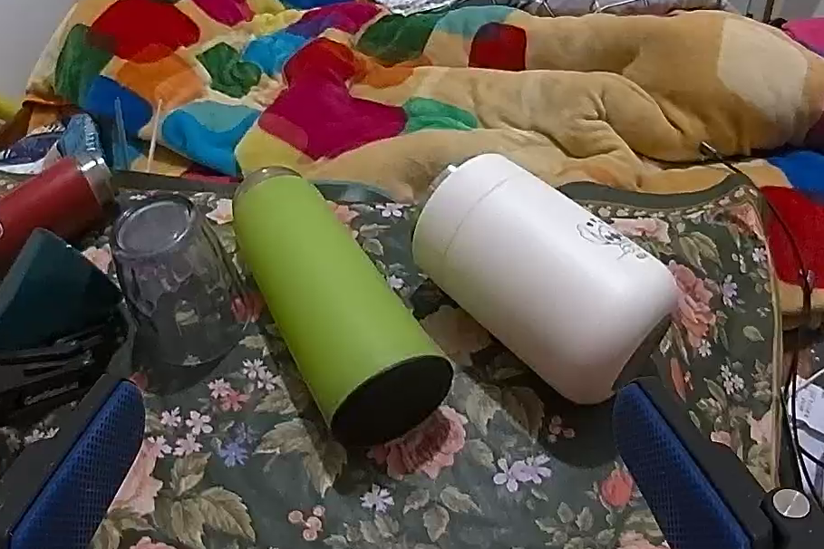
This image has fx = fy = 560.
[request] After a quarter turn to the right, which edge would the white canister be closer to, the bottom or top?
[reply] Bottom
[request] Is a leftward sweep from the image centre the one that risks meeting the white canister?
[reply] No
